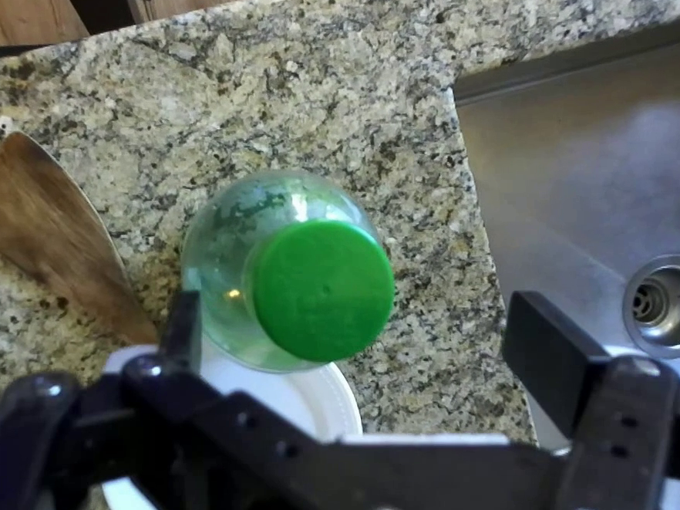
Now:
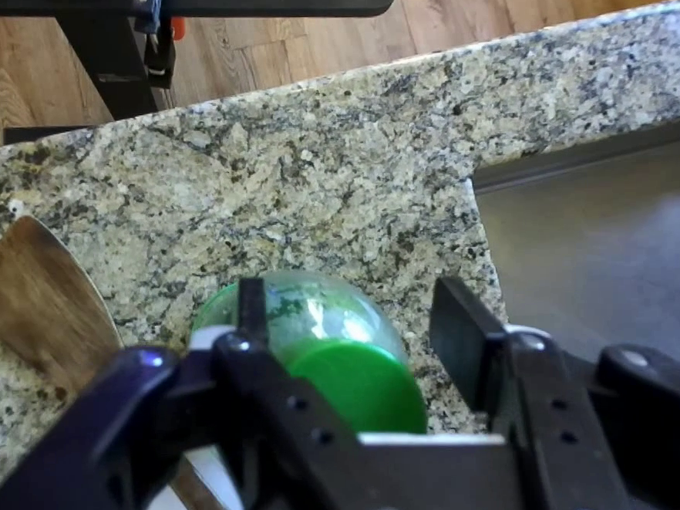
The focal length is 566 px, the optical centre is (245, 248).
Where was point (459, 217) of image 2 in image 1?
[439, 126]
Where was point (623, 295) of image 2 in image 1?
[593, 202]
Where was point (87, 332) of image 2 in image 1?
[84, 245]
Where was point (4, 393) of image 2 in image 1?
[7, 303]
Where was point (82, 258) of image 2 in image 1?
[74, 173]
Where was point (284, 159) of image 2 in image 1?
[270, 70]
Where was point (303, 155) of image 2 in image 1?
[288, 66]
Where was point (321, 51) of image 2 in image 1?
out of view
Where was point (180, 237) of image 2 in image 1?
[169, 150]
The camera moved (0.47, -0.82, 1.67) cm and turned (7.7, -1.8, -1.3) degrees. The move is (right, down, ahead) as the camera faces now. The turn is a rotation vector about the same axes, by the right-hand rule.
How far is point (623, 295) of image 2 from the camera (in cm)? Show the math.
Same point in image 1: (593, 202)
Lens distortion: small
Without the rotation = (593, 202) rotated by (-7.7, 1.8, 1.3) degrees = (618, 286)
Shift in y = 286 - 295 = -9 px, too small to triangulate
Depth ≈ 58.0 cm
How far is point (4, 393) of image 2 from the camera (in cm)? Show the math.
Same point in image 1: (7, 303)
Lens distortion: small
Without the rotation = (7, 303) rotated by (-7.7, 1.8, 1.3) degrees = (21, 375)
Shift in y = 375 - 393 = -18 px
Pixels from centre = 375 - 248 = 127 px
Depth = (focal length × move down - pixels from centre × move ahead) / shift = (566 × (-0.82) - 127 × 1.67) / (-18) = (-464.12 - 212.09) / (-18) = -676.21 / (-18) = 37.6 cm
